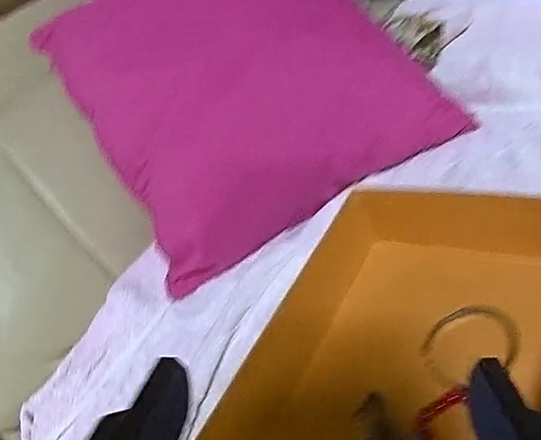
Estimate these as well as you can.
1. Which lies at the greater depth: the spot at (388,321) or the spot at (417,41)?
spot at (417,41)
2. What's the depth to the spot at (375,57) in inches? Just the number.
20.9
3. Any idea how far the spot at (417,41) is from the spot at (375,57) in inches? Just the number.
4.3
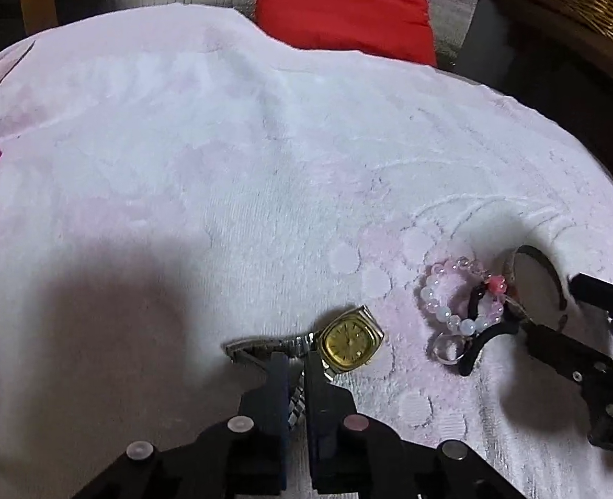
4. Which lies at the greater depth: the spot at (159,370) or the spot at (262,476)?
spot at (159,370)
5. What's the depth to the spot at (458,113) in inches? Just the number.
12.9
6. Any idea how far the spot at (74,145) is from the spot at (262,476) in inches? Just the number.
11.5
